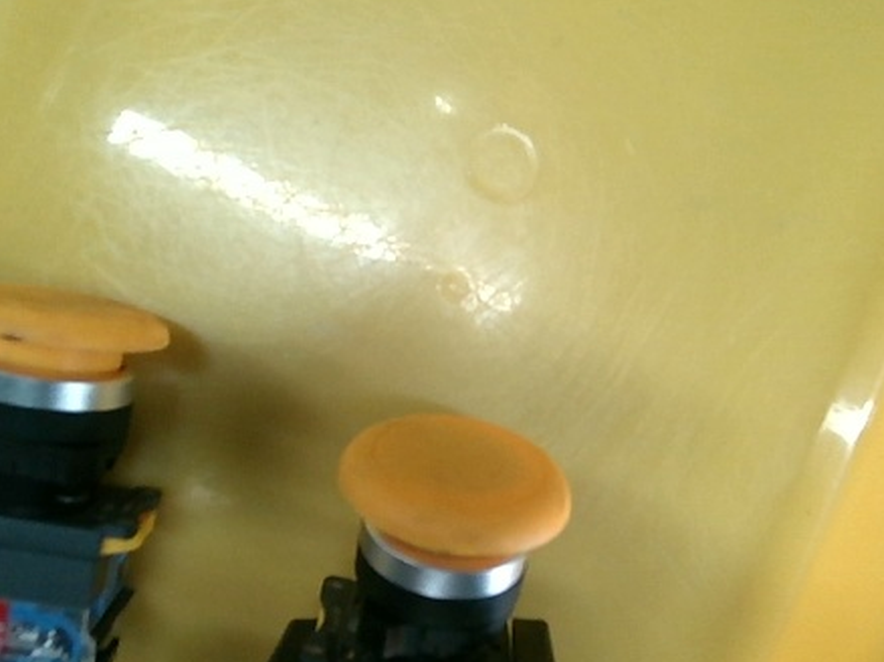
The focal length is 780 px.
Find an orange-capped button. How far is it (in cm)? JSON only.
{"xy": [457, 491], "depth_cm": 12.7}
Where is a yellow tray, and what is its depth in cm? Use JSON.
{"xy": [713, 194], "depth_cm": 18.0}
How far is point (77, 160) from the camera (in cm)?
15.7
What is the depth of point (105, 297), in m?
0.161
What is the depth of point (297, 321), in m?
0.168
